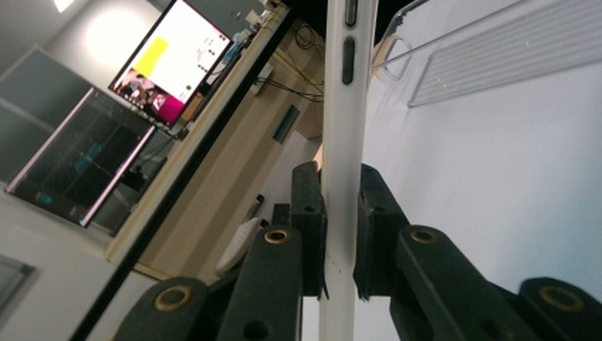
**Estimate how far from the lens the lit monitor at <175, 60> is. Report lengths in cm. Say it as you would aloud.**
one hundred sixty-six centimetres

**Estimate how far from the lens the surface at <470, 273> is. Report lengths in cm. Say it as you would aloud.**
six centimetres

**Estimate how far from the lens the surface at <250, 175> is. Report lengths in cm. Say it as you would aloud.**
one hundred fifty-one centimetres

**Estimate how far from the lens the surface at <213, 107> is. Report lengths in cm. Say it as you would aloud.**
one hundred thirty-seven centimetres

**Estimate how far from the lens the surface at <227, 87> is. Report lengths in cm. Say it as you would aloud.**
one hundred forty-one centimetres

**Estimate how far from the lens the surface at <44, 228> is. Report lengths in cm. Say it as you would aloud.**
one hundred twenty centimetres

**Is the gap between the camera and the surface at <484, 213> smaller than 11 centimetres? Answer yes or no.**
no

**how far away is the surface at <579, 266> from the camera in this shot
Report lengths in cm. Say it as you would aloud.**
seventeen centimetres

